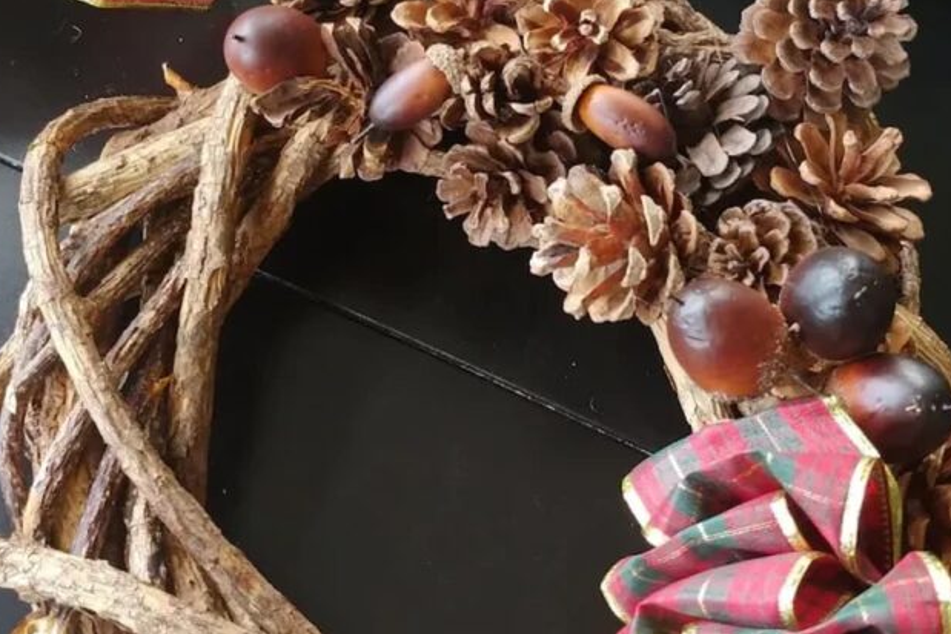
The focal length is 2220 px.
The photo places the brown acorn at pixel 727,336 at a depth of 64.6 centimetres.
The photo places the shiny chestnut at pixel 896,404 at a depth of 63.3 centimetres.
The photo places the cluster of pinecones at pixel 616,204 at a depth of 66.1 centimetres.
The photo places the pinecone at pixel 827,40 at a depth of 68.7 centimetres.
